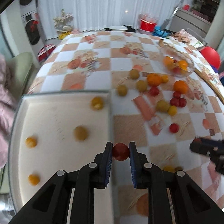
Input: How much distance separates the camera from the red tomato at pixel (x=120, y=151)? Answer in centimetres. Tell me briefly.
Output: Approximately 10.8 cm.
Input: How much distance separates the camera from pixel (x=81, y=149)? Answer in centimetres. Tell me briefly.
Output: Approximately 17.2 cm.
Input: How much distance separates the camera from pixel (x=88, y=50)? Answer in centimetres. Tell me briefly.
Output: Approximately 32.7 cm.
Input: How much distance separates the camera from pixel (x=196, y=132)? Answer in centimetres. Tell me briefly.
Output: Approximately 19.0 cm.
